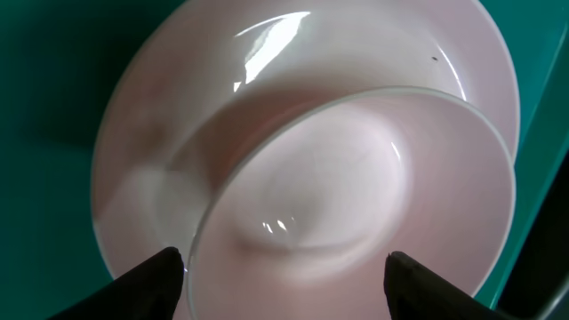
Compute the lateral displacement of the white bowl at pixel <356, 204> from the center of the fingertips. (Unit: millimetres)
38 mm right, roughly.
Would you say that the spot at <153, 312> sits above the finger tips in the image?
No.
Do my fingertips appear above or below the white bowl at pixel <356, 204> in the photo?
The fingertips appear below the white bowl at pixel <356, 204> in the photo.
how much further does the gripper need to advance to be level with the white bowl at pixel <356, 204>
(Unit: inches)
Roughly 2.1 in ahead of the tips.
